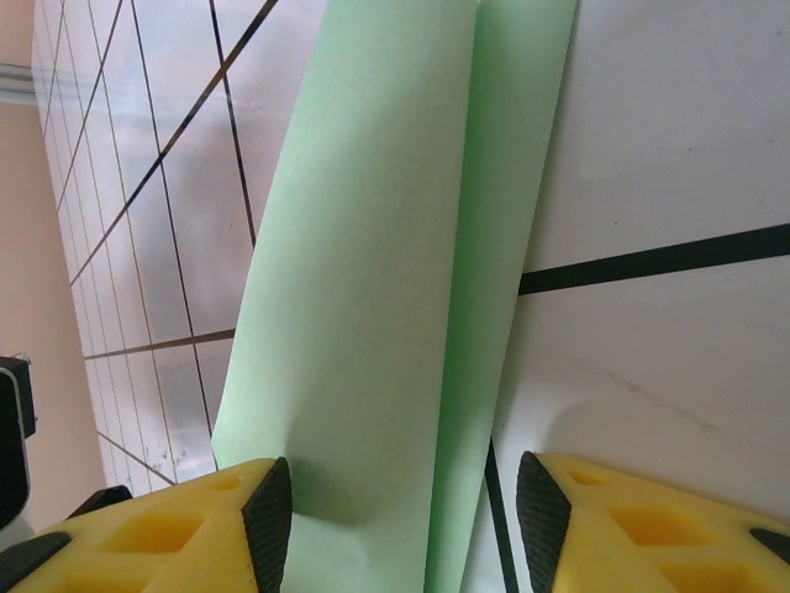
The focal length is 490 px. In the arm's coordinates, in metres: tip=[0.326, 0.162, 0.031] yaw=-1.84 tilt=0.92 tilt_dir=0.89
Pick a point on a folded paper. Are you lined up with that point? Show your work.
Folded paper: at (383, 272)
Spot straight below the gripper: (478, 449)
Gap right in the image ≈ -0.013 m
Gap up in the image ≈ 0.039 m
Image right, in the arm's axes = (cos(yaw), sin(yaw)) = (cos(-1.84), sin(-1.84)) = (-0.266, -0.964)
Image up, in the arm's axes = (-sin(yaw), cos(yaw)) = (0.964, -0.266)
Move = gap right × image right + gap up × image up = -0.013 × (-0.266, -0.964) + 0.039 × (0.964, -0.266) = (0.041, 0.002) m
New position = tip + move = (0.326, 0.162) + (0.041, 0.002) = (0.367, 0.164) m
Distance to move = √(0.041² + 0.002²) = 0.041 m
Lined up (within 0.02 m)? 0.041 ≥ 0.02, so no
